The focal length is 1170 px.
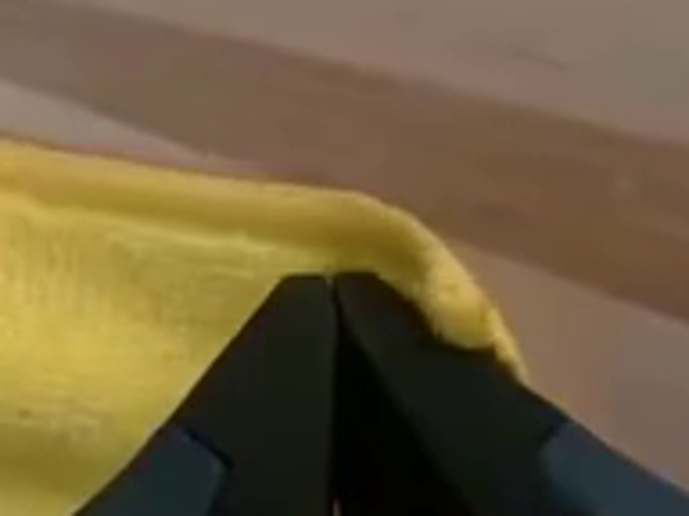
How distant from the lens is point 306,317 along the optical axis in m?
0.09

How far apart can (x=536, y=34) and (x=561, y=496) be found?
6.3cm

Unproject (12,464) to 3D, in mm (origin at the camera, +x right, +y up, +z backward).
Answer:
(-36, -22, -124)

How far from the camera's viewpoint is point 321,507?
66 millimetres

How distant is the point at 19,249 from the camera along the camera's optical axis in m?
0.12

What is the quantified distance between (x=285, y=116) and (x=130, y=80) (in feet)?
0.06

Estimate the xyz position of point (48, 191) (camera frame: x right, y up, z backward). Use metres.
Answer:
(-0.033, 0.007, -0.125)

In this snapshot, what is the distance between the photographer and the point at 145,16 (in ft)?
0.42

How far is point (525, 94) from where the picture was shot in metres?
0.12

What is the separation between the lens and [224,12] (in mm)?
125

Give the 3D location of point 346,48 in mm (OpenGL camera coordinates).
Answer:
(0, 22, -123)

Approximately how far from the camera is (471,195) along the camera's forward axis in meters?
0.12

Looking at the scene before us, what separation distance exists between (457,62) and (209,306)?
0.117 ft

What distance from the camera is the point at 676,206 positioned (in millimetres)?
116

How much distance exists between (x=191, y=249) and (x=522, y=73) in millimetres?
38

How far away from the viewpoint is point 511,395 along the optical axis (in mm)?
81

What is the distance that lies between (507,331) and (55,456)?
4.8 centimetres
